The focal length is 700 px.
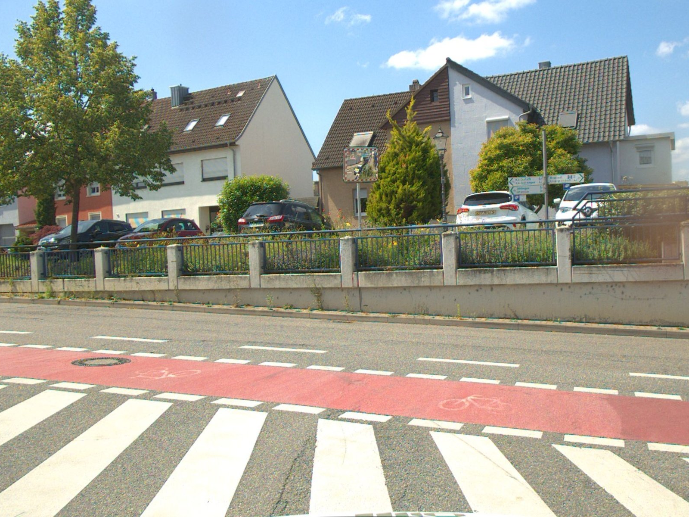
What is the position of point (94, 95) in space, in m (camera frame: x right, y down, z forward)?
(-8.10, -5.04, 22.90)

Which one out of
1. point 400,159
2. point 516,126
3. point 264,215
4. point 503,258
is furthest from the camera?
point 516,126

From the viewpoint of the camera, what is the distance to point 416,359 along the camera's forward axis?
33.5 feet

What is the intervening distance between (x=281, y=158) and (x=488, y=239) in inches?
1331

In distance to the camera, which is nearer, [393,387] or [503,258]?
[393,387]

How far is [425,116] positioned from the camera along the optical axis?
122 feet

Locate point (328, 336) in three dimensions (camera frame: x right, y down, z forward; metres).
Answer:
(-0.29, 1.36, 12.86)

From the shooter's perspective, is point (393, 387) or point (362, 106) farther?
point (362, 106)

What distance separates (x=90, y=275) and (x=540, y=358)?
48.6 feet

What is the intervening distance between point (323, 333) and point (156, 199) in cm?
3760

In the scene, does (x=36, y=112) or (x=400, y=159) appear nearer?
(x=36, y=112)

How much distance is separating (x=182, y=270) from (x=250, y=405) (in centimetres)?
1256

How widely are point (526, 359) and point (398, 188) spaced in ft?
73.0

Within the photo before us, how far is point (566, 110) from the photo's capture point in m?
35.1

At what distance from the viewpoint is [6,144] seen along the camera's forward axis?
22.2 m

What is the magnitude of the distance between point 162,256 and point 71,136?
5624mm

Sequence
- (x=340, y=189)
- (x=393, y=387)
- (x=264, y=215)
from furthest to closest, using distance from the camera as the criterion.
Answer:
1. (x=340, y=189)
2. (x=264, y=215)
3. (x=393, y=387)

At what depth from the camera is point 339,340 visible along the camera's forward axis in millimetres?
12192

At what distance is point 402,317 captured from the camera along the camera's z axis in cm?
1607

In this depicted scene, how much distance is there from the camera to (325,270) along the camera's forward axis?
687 inches

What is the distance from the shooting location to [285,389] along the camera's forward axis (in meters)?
7.76

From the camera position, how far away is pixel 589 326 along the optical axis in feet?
47.7

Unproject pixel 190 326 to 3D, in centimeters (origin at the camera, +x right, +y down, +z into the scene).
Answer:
(-311, 131, 1425)
